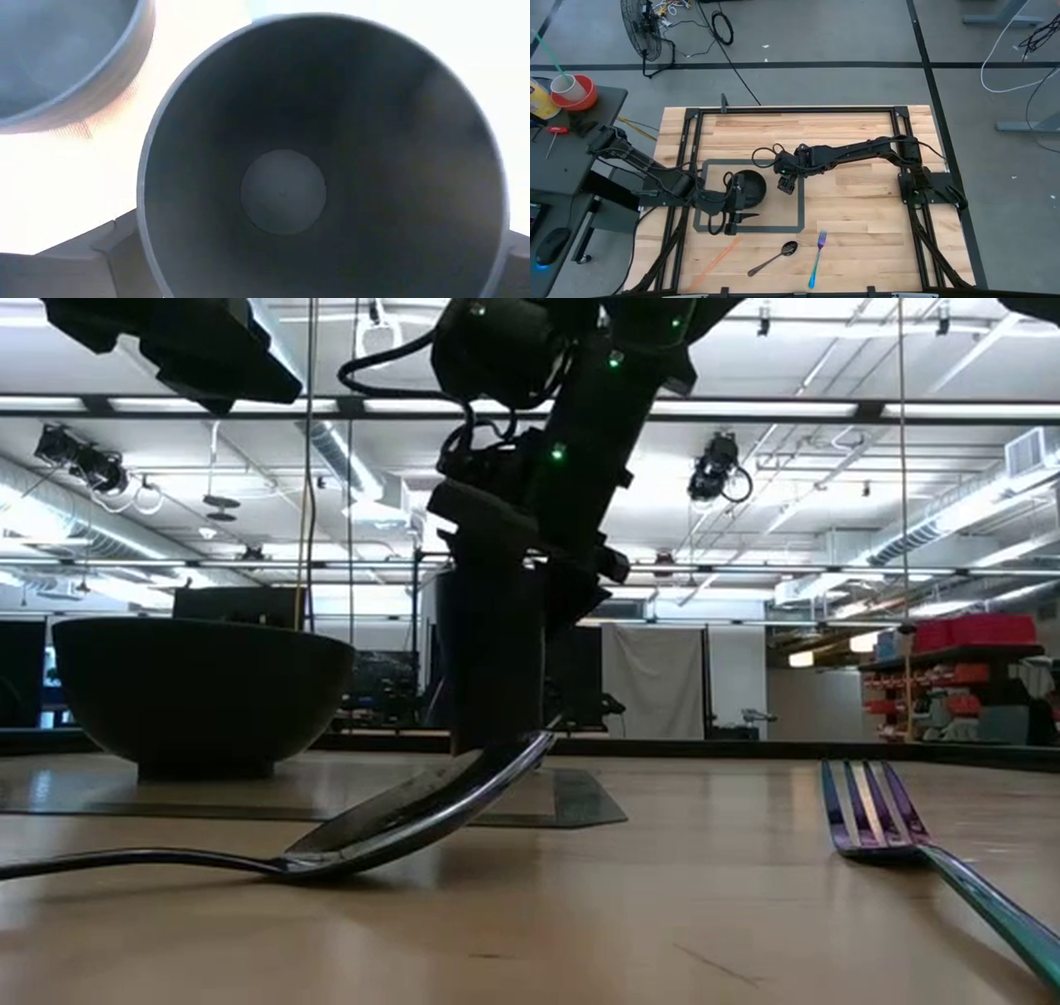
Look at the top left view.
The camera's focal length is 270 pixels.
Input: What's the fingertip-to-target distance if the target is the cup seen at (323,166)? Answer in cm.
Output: 5.1
